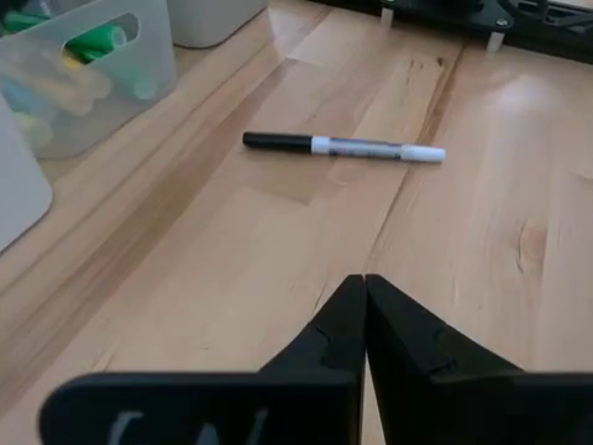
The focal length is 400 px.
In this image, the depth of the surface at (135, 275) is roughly 222mm.
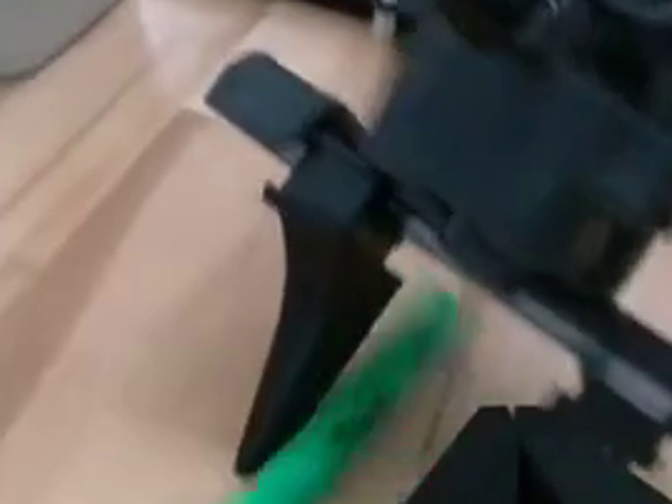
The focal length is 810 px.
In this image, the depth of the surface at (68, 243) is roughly 297mm.
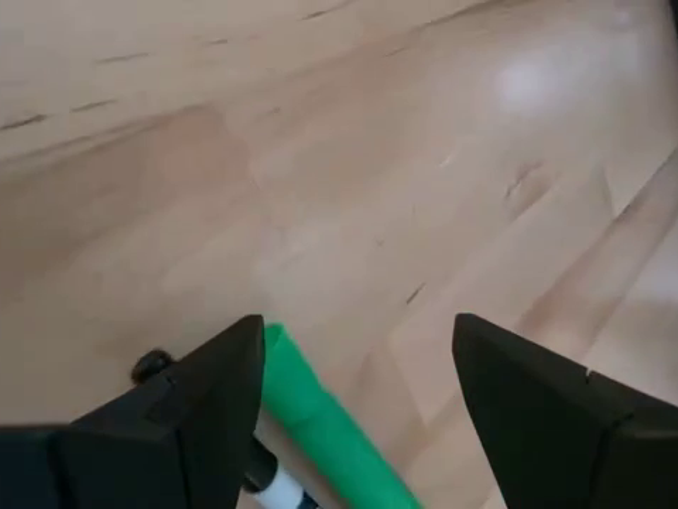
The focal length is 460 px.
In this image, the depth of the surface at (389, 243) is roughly 170mm.
